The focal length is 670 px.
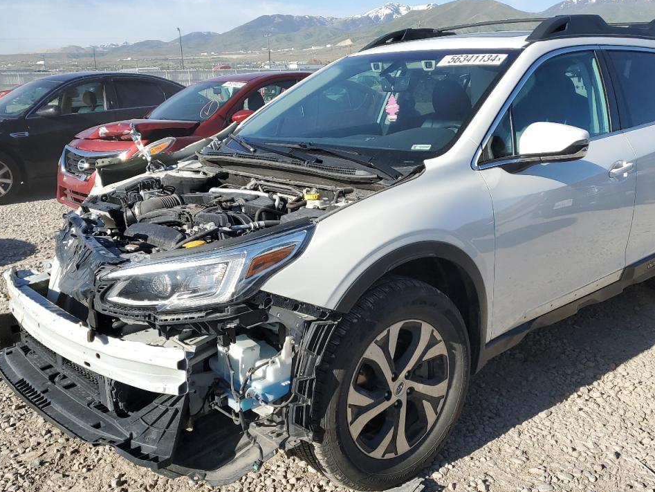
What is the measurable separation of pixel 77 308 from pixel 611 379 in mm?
2971

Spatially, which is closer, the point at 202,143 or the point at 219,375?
the point at 219,375

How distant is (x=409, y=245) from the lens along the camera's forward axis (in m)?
2.73

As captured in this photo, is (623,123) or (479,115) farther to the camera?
(623,123)

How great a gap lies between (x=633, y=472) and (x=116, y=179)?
389cm

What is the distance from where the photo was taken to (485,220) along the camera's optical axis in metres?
2.98

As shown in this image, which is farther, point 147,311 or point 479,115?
point 479,115

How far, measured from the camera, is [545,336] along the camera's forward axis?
447cm

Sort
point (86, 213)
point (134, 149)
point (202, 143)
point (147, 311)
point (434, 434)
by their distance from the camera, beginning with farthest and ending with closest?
1. point (134, 149)
2. point (202, 143)
3. point (86, 213)
4. point (434, 434)
5. point (147, 311)

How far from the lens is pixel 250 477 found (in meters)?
3.04

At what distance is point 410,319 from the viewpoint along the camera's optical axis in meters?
2.76

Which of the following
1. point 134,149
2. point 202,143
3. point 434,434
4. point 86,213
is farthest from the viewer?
point 134,149

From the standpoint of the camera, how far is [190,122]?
8075 millimetres

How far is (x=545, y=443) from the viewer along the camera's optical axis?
3.26 meters

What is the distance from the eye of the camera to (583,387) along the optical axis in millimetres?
3821

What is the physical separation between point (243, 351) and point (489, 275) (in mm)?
1214

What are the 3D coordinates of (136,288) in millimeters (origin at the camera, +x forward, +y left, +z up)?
(2578, 723, -164)

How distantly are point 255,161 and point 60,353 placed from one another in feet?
4.32

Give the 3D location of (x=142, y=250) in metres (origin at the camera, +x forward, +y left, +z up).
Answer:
(2.98, 0.81, -0.02)

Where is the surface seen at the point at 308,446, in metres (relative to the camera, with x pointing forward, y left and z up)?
(2.64, 0.08, -0.79)

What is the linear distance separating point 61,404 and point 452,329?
1718 mm

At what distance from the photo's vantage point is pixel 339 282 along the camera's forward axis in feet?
8.33

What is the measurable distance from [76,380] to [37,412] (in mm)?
201
